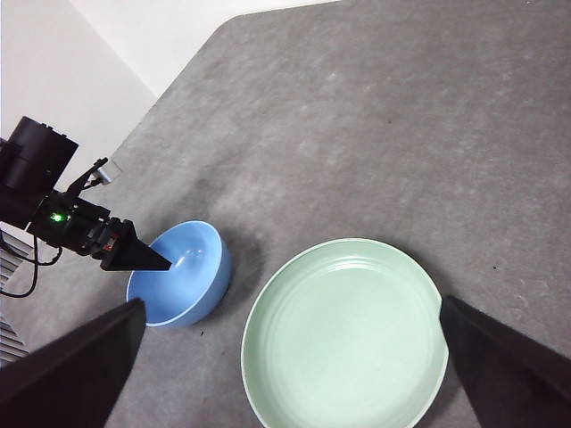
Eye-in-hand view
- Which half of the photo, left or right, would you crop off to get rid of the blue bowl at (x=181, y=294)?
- Left
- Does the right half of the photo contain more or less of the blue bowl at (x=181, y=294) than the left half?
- Less
